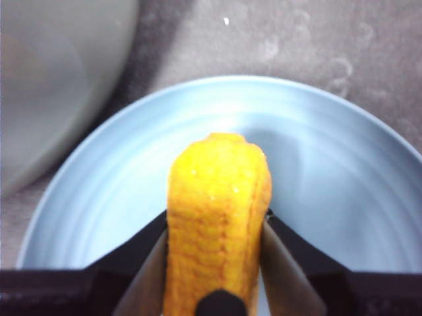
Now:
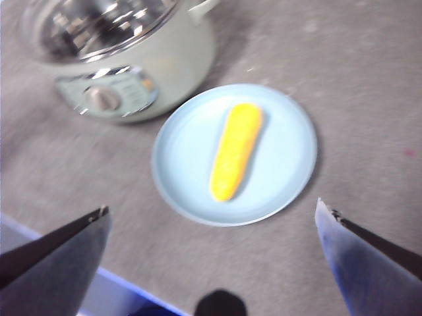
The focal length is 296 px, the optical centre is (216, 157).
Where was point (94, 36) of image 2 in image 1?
out of view
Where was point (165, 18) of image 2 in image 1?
out of view
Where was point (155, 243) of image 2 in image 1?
out of view
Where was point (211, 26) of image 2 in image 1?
out of view
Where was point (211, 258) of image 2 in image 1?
out of view
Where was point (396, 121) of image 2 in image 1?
out of view
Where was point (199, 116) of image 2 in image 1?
[120, 182]
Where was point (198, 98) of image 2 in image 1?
[103, 138]
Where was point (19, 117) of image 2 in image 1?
out of view
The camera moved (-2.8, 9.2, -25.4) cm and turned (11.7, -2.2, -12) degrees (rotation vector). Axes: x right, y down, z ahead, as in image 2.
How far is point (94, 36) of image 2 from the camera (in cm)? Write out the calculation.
Match in image 1: out of view, so can't triangulate
Depth by eye ≈ 47.1 cm
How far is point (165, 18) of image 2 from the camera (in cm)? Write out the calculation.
Match in image 1: out of view, so can't triangulate
Depth by eye ≈ 32.9 cm
